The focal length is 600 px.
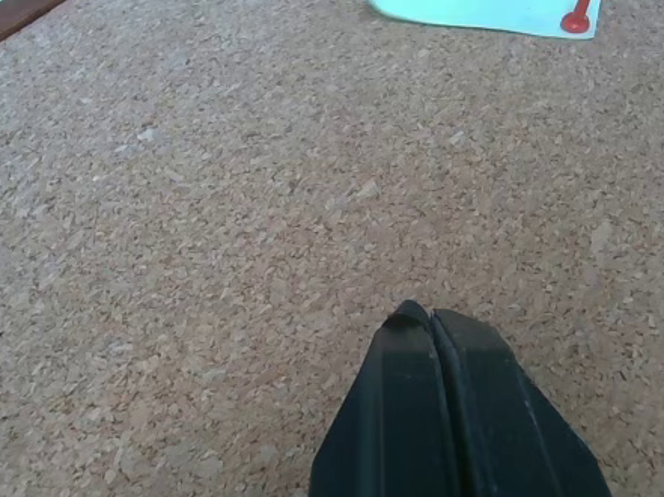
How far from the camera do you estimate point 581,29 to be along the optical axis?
157 millimetres

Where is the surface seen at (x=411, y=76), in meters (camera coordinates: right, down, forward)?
(0.021, -0.044, 0.154)

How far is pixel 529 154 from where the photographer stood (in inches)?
5.09

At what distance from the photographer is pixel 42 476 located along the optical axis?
99mm

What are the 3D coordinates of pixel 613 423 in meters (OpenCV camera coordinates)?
(0.045, 0.028, 0.089)

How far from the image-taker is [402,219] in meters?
0.122

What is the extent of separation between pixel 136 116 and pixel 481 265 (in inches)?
3.93

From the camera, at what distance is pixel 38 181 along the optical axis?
148 mm

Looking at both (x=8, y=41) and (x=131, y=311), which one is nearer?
(x=131, y=311)

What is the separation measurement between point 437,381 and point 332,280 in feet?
0.142

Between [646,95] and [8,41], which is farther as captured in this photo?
[8,41]

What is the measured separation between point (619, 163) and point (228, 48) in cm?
11.1

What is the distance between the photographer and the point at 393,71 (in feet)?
0.511

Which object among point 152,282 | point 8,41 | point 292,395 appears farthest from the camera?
point 8,41

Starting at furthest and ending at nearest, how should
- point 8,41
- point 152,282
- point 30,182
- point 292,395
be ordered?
point 8,41, point 30,182, point 152,282, point 292,395

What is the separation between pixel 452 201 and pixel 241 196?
0.046m

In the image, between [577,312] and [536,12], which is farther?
[536,12]

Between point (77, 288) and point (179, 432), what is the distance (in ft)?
0.139

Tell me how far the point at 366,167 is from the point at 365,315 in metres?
0.039

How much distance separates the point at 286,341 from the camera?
0.355 feet

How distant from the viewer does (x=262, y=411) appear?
3.93 inches

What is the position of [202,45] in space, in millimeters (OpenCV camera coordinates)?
(-37, -59, 177)

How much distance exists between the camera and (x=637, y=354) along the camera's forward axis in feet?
0.313
